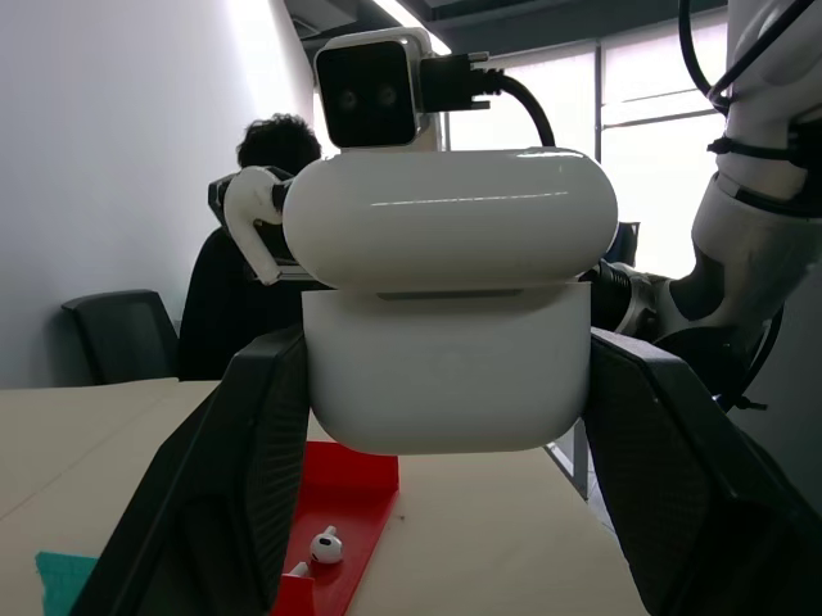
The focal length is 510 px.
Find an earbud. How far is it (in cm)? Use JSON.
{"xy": [326, 548], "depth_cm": 29.6}
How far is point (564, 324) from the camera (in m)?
0.084
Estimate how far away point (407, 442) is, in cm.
8.6
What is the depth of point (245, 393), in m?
0.069
